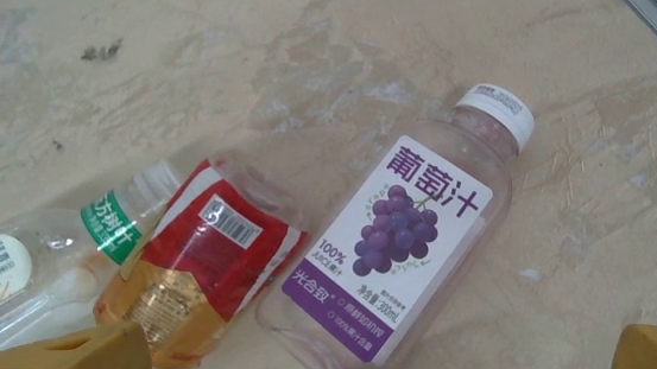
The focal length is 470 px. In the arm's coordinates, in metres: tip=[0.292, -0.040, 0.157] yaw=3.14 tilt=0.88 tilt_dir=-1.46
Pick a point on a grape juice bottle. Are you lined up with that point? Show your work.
Grape juice bottle: at (371, 284)
Spot straight below the gripper: (425, 365)
Offset right in the picture ≈ -0.019 m
Offset up in the picture ≈ 0.032 m
Picture right, in the arm's axes = (cos(yaw), sin(yaw)) = (cos(3.14), sin(3.14)) = (-1.000, 0.002)
Picture up, in the arm's axes = (-sin(yaw), cos(yaw)) = (-0.002, -1.000)
Move = offset right * picture right + offset up * picture up = -0.019 * (-1.000, 0.002) + 0.032 * (-0.002, -1.000) = (0.019, -0.032) m
Target = tip + move = (0.292, -0.040) + (0.019, -0.032) = (0.311, -0.072) m
Distance to move = sqrt(0.019^2 + (-0.032)^2) = 0.037 m
Lined up (within 0.02 m)? 0.037 >= 0.02, so no
